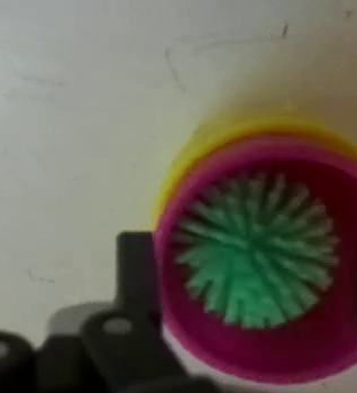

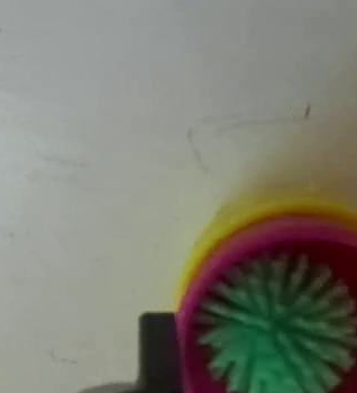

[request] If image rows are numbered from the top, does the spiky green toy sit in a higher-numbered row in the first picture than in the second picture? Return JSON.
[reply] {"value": "no"}
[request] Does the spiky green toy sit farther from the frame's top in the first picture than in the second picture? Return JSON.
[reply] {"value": "no"}
